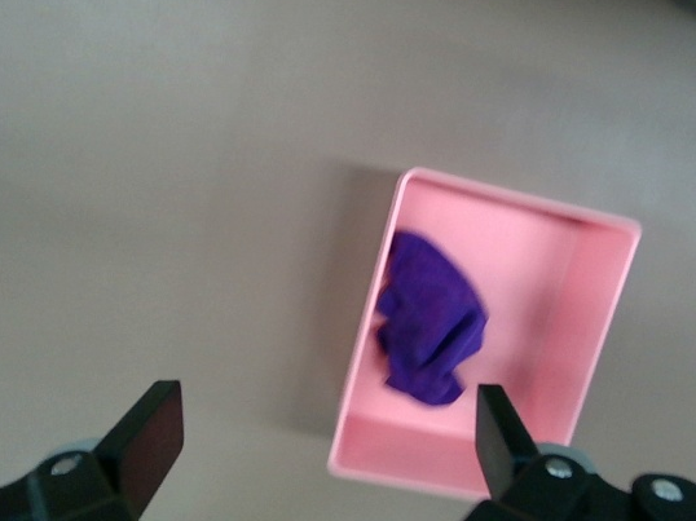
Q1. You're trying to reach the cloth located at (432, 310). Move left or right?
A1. right

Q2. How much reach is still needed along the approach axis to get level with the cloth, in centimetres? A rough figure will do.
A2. 35

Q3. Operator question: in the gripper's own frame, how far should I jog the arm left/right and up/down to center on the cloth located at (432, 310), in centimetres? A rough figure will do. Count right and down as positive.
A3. [8, 8]

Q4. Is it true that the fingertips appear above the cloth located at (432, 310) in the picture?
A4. no

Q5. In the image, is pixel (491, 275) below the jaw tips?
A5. no

